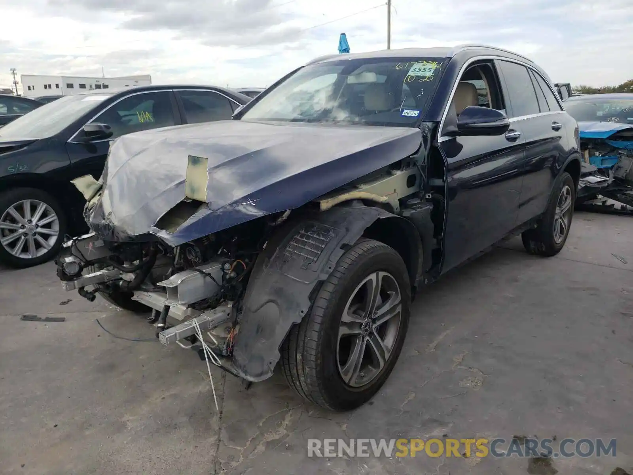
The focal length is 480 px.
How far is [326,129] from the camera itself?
2.91 meters

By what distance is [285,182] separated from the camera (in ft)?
7.06

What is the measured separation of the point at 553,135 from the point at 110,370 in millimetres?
4085

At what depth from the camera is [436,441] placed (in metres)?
2.32

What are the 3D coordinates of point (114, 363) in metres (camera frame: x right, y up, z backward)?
(-1.26, -0.79, -3.02)

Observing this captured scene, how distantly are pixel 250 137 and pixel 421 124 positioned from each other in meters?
1.05

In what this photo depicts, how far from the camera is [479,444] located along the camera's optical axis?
2.30m

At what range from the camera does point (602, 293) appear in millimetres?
4090

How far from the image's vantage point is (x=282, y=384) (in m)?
2.78

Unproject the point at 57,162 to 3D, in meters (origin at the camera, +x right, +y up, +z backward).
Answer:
(-2.55, 0.74, -4.75)

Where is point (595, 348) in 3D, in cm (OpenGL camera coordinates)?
(183, -73, -317)

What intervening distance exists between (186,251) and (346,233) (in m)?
0.81

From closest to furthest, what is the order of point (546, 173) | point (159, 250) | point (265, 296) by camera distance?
1. point (265, 296)
2. point (159, 250)
3. point (546, 173)

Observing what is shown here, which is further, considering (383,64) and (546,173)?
(546,173)

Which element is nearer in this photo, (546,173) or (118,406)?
(118,406)

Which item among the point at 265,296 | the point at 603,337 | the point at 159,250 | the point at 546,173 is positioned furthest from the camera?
the point at 546,173

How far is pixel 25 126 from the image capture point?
5215 mm

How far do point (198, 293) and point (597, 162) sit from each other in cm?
707

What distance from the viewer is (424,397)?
2.65 m

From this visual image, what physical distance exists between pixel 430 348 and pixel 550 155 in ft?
7.52

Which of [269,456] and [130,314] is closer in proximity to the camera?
[269,456]

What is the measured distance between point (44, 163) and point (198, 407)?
3325 millimetres

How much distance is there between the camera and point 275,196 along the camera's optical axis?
2111mm
